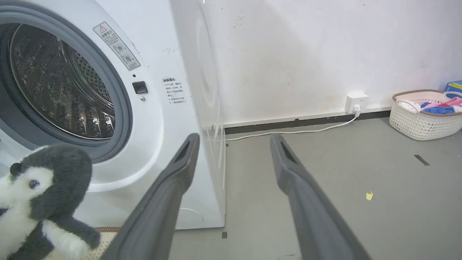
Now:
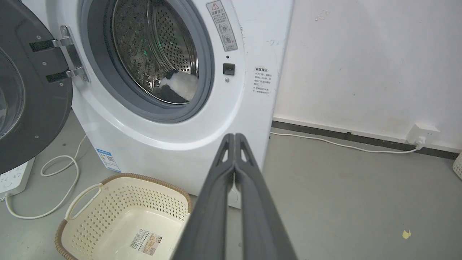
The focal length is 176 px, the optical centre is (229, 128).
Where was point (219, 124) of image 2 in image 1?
[153, 147]
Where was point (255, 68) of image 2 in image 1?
[162, 80]
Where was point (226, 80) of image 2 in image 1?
[142, 99]
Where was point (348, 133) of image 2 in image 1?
[296, 119]
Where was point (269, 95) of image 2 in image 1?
[187, 103]
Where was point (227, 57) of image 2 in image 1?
[134, 75]
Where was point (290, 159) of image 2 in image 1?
[251, 159]
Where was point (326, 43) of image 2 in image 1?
[250, 45]
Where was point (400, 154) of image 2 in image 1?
[344, 125]
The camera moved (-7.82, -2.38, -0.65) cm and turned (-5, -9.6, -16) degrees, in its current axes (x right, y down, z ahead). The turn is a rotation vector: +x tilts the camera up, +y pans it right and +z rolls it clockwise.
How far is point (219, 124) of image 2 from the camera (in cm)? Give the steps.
Same point in image 1: (153, 147)
Lens distortion: small
Without the rotation = (153, 147) rotated by (5, 9.6, 16) degrees = (186, 115)
Parallax in x = 186 - 219 = -33 px
Pixels from centre = 186 - 229 = -43 px
Depth = (focal length · move right - pixels from centre · move ahead) / parallax = (176 · (-7.82) - (-43) · (-0.65)) / (-33) = (-1376.32 - 27.95) / (-33) = -1404.27 / (-33) = 42.6 cm
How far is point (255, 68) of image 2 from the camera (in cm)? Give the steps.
Same point in image 1: (162, 80)
Lens distortion: small
Without the rotation = (162, 80) rotated by (5, 9.6, 16) degrees = (210, 53)
Parallax in x = 210 - 255 = -45 px
Pixels from centre = 210 - 229 = -19 px
Depth = (focal length · move right - pixels from centre · move ahead) / parallax = (176 · (-7.82) - (-19) · (-0.65)) / (-45) = (-1376.32 - 12.35) / (-45) = -1388.67 / (-45) = 30.9 cm
